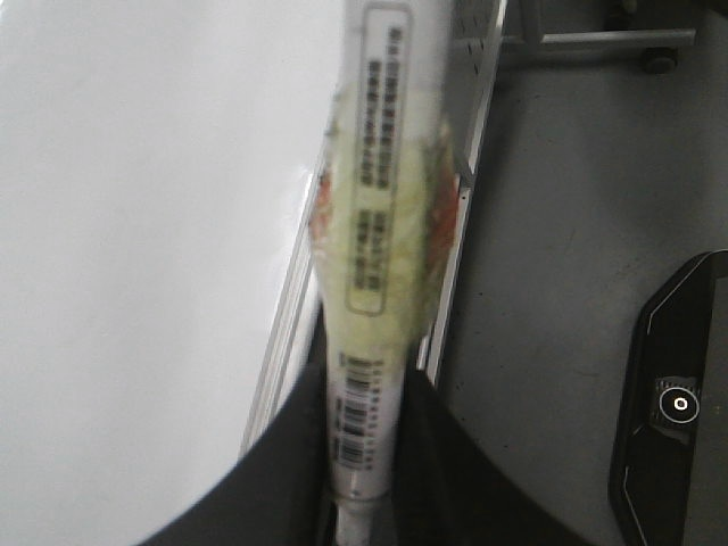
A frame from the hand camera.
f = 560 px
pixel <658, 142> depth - 107.3 cm
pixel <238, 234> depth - 27.5 cm
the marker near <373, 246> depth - 8.0 cm
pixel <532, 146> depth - 115.6 cm
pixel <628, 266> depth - 102.1 cm
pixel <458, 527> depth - 6.4 cm
